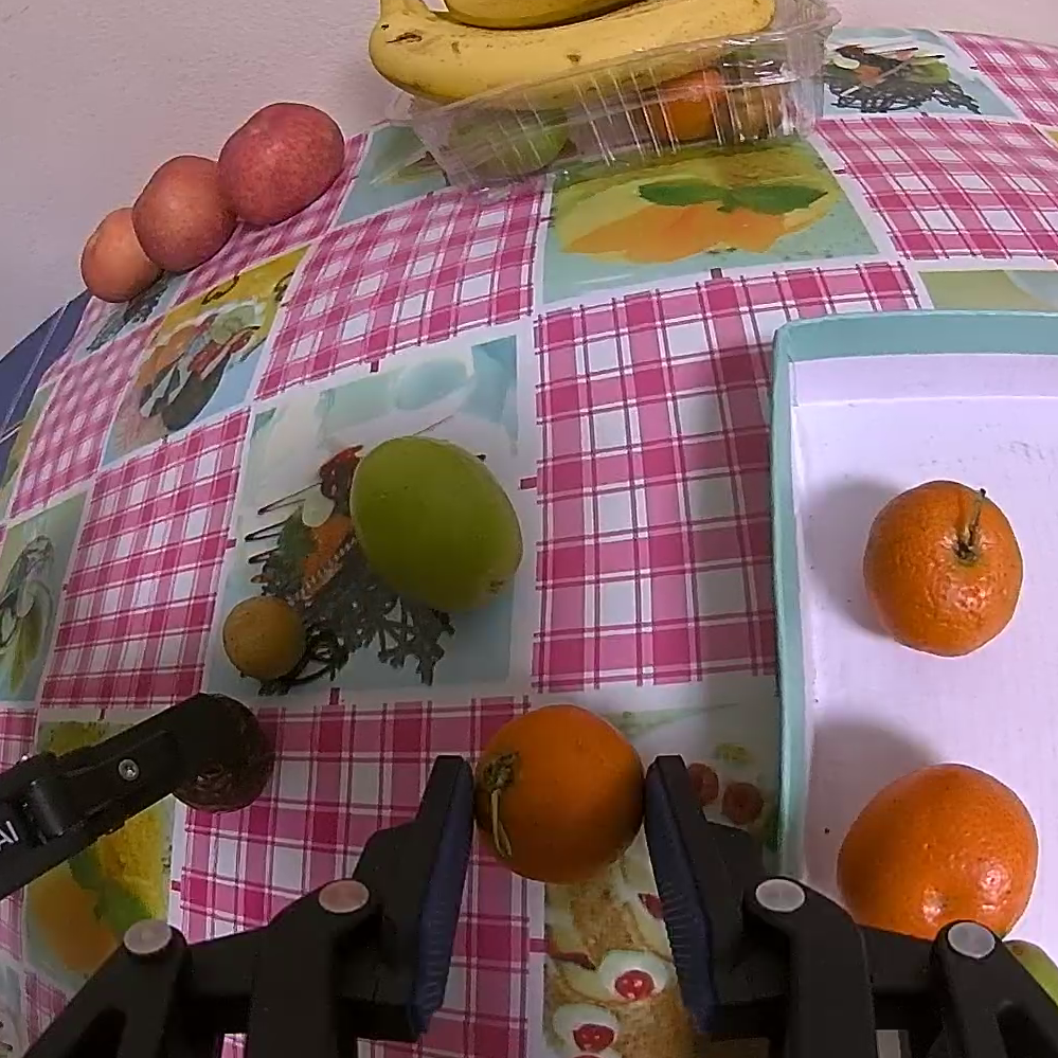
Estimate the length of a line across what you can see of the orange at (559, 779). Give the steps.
Physical span ≈ 3.4 cm
Opposite edges: (559, 704), (559, 883)
Span in pixels = 883 - 704 = 179 px
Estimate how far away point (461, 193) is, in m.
0.26
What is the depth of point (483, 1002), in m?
0.14
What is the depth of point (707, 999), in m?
0.07
